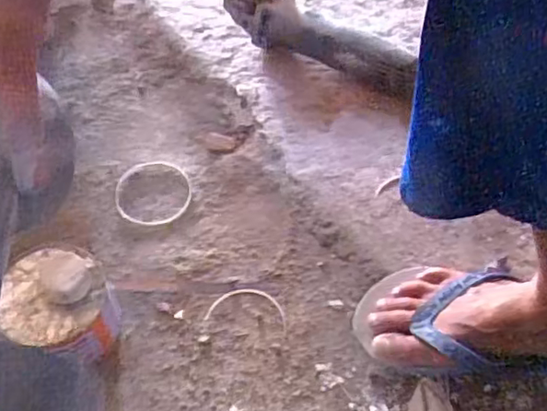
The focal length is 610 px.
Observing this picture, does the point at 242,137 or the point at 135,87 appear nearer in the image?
the point at 242,137

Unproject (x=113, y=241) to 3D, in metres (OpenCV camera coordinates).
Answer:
(-0.184, 0.042, 0.708)

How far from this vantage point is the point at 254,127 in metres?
0.776

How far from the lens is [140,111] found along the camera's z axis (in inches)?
32.84

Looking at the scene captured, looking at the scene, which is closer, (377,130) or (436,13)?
(436,13)

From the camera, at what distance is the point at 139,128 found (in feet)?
2.692

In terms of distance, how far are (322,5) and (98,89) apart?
34.7 centimetres

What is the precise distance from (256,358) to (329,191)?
0.202 metres

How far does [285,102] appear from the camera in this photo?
0.786 meters

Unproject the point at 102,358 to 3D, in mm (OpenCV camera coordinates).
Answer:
(-172, 155, 622)

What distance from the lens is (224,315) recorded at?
651 millimetres

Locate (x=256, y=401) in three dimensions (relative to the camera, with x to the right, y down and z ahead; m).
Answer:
(-0.017, 0.191, 0.601)

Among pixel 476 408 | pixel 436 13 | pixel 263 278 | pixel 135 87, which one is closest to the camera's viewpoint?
pixel 436 13

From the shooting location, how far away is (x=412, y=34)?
86.8cm

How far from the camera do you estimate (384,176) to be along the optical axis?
0.709 meters

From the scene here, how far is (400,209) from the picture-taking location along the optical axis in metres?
0.679

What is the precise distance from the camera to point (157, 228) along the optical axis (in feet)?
2.353

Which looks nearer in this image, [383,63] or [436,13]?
[436,13]

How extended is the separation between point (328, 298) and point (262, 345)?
8.6 cm

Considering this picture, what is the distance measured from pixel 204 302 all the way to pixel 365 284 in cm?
17.3

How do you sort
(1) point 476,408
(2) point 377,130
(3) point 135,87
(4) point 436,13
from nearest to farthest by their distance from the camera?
(4) point 436,13 → (1) point 476,408 → (2) point 377,130 → (3) point 135,87

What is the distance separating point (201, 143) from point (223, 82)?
90 mm

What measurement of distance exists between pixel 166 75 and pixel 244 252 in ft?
1.029
